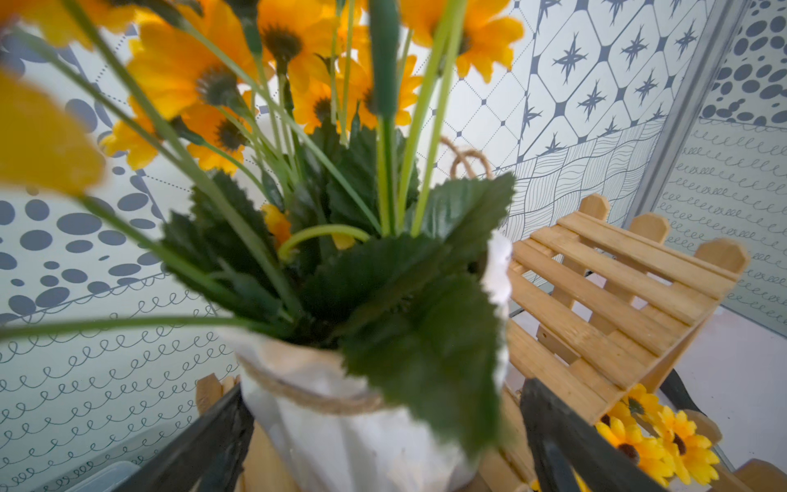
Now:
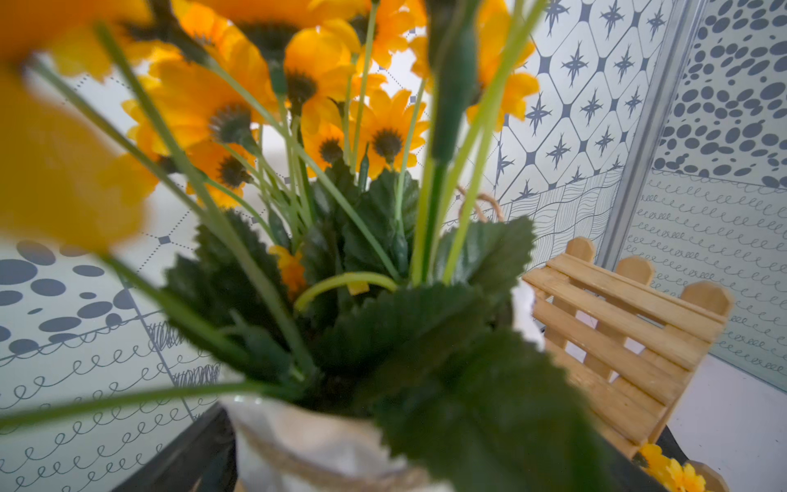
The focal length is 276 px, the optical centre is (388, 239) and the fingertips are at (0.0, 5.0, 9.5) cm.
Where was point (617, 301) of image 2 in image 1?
[626, 259]
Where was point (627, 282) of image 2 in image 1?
[639, 240]
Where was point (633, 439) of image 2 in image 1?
[620, 384]
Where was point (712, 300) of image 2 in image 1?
[727, 257]
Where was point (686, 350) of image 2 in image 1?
[690, 306]
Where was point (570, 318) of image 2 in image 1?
[577, 277]
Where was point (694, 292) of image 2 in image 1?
[710, 249]
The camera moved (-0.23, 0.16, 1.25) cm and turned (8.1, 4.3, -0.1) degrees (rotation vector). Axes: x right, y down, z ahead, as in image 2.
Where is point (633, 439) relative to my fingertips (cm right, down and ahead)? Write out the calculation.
In image 1: (620, 384)
Lens distortion: small
Without the rotation = (620, 384) rotated by (-8.1, -4.3, 0.1) degrees = (604, 428)
Parallax in x = 604 - 633 = -29 px
Pixels from centre = 604 - 388 = 216 px
Depth = (focal length × move right - pixels from centre × move ahead) / parallax = (276 × (-0.23) - 216 × 1.25) / (-29) = (-63.48 - 270) / (-29) = -333.48 / (-29) = 11.5 cm
Right of the camera ≈ 10.3 cm
Down from the camera ≈ 7.8 cm
From the fingertips = (right, down, depth) - fingertips = (10.3, 7.8, 11.5) - (0.0, 5.0, 9.5) = (10.3, 2.8, 2.0) cm
Would the fingertips close on that exact spot? no
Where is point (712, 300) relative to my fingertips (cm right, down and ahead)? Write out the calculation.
In image 1: (727, 257)
Lens distortion: small
Without the rotation = (727, 257) rotated by (-8.1, -4.3, 0.1) degrees = (685, 294)
Parallax in x = 685 - 712 = -27 px
Pixels from centre = 685 - 388 = 297 px
Depth = (focal length × move right - pixels from centre × move ahead) / parallax = (276 × (-0.23) - 297 × 1.25) / (-27) = (-63.48 - 371.25) / (-27) = -434.73 / (-27) = 16.1 cm
Right of the camera ≈ 19.0 cm
Down from the camera ≈ 3.3 cm
From the fingertips = (right, down, depth) - fingertips = (19.0, 3.3, 16.1) - (0.0, 5.0, 9.5) = (19.0, -1.7, 6.6) cm
Would the fingertips close on that exact spot? no
